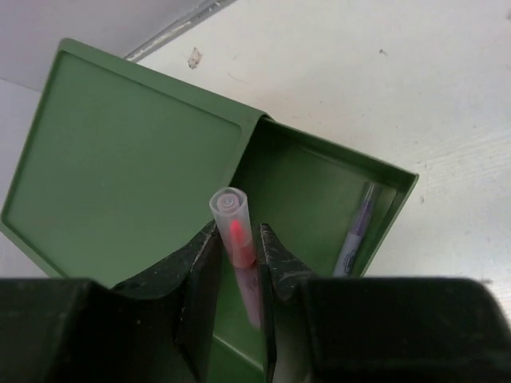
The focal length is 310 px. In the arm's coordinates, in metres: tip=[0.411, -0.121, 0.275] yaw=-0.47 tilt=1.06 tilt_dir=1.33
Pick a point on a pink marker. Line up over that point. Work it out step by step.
Pink marker: pixel (227, 203)
Spot straight below the gripper: (294, 231)
Gap right in the picture: about 0.009 m (measured in the arm's xy plane; from this camera angle, the point appears left of the landing spot)
Gap up in the picture: about 0.009 m
Picture right, in the arm's axes = (cos(yaw), sin(yaw)) = (cos(-0.47), sin(-0.47)) = (0.892, -0.453)
Picture up, in the arm's axes = (-sin(yaw), cos(yaw)) = (0.453, 0.892)
Move = gap right * picture right + gap up * picture up = 0.009 * (0.892, -0.453) + 0.009 * (0.453, 0.892) = (0.012, 0.004) m
New position = tip + move = (0.411, -0.121) + (0.012, 0.004) = (0.423, -0.117) m
Distance to move = sqrt(0.012^2 + 0.004^2) = 0.013 m
Lined up before moving (within 0.02 m)? 0.013 < 0.02, so yes
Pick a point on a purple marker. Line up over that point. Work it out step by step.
Purple marker: pixel (371, 191)
Spot straight below the gripper: (294, 231)
Gap right in the picture: about 0.058 m
Gap up in the picture: about 0.028 m
Picture right, in the arm's axes = (cos(yaw), sin(yaw)) = (cos(-0.47), sin(-0.47)) = (0.892, -0.453)
Picture up, in the arm's axes = (-sin(yaw), cos(yaw)) = (0.453, 0.892)
Move = gap right * picture right + gap up * picture up = 0.058 * (0.892, -0.453) + 0.028 * (0.453, 0.892) = (0.064, -0.001) m
New position = tip + move = (0.411, -0.121) + (0.064, -0.001) = (0.475, -0.122) m
Distance to move = sqrt(0.064^2 + (-0.001)^2) = 0.064 m
Lined up before moving (within 0.02 m)? 0.064 >= 0.02, so no
